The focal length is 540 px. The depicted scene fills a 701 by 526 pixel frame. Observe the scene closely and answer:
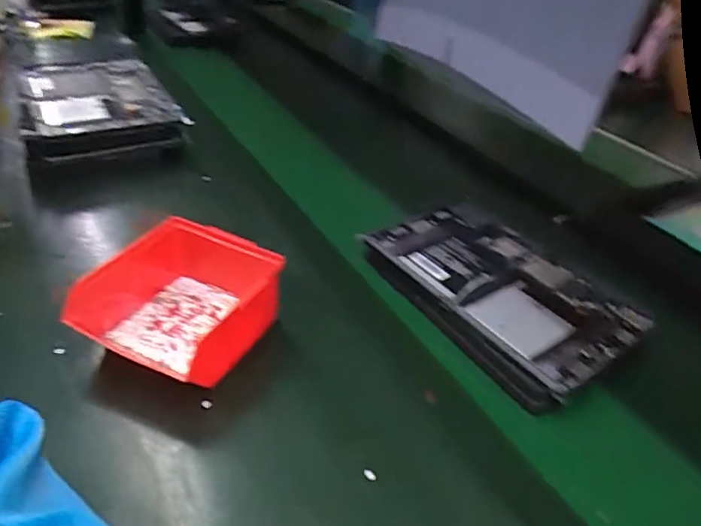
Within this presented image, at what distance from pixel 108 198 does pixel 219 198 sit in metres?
0.13

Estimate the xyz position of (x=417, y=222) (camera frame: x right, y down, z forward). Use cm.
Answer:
(7.6, -4.5, 60.9)

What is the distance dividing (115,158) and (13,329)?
0.781 ft

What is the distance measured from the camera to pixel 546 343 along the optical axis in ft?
1.56

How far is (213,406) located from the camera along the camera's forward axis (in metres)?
0.41

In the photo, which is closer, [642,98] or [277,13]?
[642,98]

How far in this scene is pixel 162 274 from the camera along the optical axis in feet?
1.68

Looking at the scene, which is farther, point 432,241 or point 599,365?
point 432,241

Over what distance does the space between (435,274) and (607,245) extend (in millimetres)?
315

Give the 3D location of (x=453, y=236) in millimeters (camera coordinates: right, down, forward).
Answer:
(112, -29, 592)

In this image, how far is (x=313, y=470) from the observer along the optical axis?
37.9 cm

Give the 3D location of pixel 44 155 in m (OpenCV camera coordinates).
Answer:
(-0.364, -0.129, 0.644)

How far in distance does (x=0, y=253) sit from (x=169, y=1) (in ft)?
3.23

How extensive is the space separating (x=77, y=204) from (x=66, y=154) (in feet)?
0.20

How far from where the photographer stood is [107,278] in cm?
44.4

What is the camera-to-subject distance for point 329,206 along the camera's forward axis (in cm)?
152.5

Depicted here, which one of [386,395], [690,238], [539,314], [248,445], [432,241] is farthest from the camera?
[690,238]

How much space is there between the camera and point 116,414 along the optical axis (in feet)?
1.33

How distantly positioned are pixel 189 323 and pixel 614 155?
46.45 inches

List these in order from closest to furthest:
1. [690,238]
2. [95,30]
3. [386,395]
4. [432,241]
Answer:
[386,395] < [432,241] < [690,238] < [95,30]

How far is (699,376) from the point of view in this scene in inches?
20.21

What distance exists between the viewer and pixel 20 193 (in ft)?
2.19

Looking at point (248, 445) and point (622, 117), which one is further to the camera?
point (622, 117)
